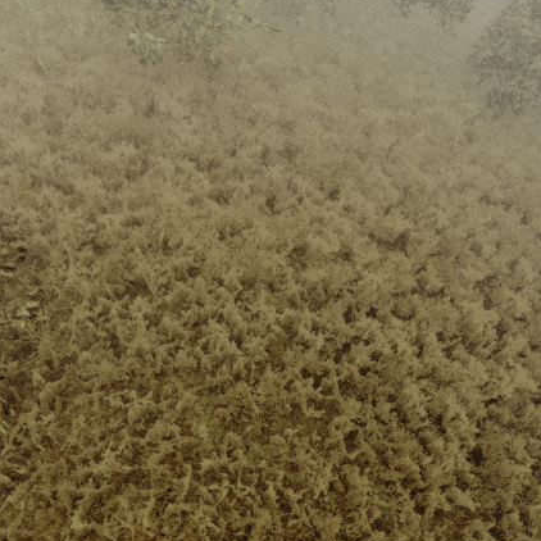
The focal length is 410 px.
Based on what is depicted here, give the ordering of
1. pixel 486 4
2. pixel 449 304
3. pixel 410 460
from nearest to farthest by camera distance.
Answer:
pixel 410 460, pixel 449 304, pixel 486 4

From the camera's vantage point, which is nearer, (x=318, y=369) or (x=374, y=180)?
(x=318, y=369)

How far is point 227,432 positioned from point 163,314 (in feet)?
7.09

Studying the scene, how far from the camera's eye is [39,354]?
597 centimetres

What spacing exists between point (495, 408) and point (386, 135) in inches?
287

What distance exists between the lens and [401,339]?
6.82 metres

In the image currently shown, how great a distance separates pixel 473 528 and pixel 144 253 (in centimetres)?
673

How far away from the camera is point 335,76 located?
37.6 feet

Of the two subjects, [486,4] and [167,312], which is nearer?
[167,312]

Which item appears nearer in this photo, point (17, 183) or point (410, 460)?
point (410, 460)

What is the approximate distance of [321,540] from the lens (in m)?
5.06

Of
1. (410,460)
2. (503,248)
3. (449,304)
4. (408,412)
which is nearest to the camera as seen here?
(410,460)

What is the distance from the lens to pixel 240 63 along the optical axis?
11.6m

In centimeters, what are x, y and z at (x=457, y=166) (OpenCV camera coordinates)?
(480, -266, 1035)

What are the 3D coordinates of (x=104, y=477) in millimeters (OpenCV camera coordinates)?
(-1932, 2439, 4835)

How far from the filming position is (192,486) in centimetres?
521

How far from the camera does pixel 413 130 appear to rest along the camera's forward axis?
11.1 meters

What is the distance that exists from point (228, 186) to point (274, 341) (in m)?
3.53

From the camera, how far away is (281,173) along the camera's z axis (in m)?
8.75

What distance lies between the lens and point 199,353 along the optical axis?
247 inches

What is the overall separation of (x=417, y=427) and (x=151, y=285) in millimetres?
4776

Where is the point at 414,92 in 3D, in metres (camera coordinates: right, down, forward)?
(4.39, -5.33, 12.47)

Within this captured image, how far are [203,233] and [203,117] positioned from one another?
3658 mm
